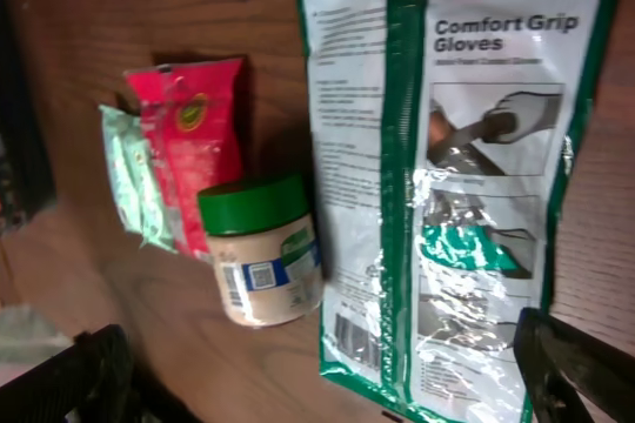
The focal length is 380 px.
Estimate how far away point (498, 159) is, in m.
0.162
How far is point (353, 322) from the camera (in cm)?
24.9
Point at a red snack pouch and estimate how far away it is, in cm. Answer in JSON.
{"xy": [184, 92], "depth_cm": 27.1}
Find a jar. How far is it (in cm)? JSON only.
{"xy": [254, 210], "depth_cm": 21.1}
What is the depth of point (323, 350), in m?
0.279
